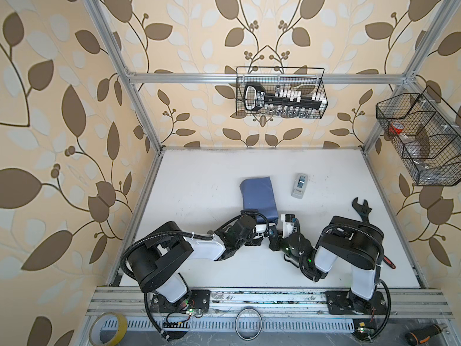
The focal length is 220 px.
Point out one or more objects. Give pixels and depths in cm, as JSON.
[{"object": "black socket set holder", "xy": [256, 99], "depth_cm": 85.9}, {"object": "grey cable loop", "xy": [260, 331], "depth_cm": 70.2}, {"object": "yellow tape roll", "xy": [122, 329], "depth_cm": 71.4}, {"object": "orange handled screwdriver", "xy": [416, 337], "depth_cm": 66.5}, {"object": "black adjustable wrench", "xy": [363, 210], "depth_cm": 96.7}]
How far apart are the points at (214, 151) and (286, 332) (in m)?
0.88
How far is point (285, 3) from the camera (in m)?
0.74
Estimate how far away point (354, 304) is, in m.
0.66
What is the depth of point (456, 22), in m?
0.75
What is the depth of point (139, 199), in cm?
108.6
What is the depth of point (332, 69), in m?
0.92
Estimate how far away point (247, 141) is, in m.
1.24
